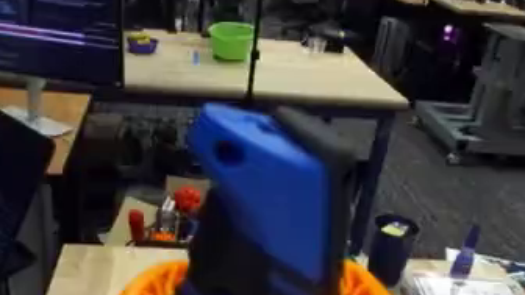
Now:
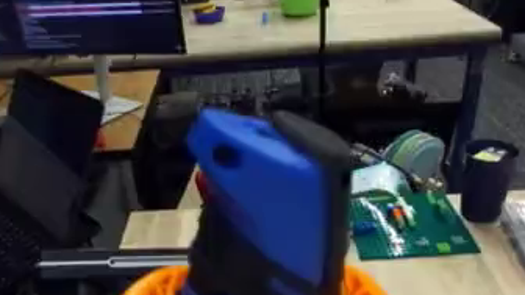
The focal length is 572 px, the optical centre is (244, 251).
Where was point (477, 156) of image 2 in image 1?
[384, 229]
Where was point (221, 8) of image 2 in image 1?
[154, 41]
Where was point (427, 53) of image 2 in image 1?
[342, 113]
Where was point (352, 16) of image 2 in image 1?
[278, 68]
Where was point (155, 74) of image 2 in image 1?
[86, 99]
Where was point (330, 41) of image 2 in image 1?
[256, 91]
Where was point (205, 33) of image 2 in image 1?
[139, 64]
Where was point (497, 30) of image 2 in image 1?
[405, 101]
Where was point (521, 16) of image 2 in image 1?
[424, 85]
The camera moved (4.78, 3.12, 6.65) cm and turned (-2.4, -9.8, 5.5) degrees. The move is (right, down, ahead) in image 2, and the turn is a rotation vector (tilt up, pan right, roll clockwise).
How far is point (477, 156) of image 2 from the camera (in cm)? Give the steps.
In image 1: (384, 229)
Lens distortion: small
Without the rotation = (384, 229) rotated by (2.4, 9.8, -5.5) degrees = (490, 184)
Shift in y = 184 - 156 = 28 px
Pixels from centre = 184 - 251 = -67 px
Depth = (focal length × move down - pixels from centre × move ahead) / shift = (572 × 3.12 - (-67) × 6.65) / 28 = (1784.64 - (-445.55)) / 28 = 2230.19 / 28 = 79.6 cm
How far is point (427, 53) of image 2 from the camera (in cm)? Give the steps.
In image 1: (342, 113)
Lens distortion: small
Without the rotation = (342, 113) rotated by (2.4, 9.8, -5.5) degrees = (432, 67)
Shift in y = 67 - 53 = 14 px
Pixels from centre = 67 - 251 = -184 px
Depth = (focal length × move down - pixels from centre × move ahead) / shift = (572 × 3.12 - (-184) × 6.65) / 14 = (1784.64 - (-1223.6)) / 14 = 3008.24 / 14 = 214.9 cm
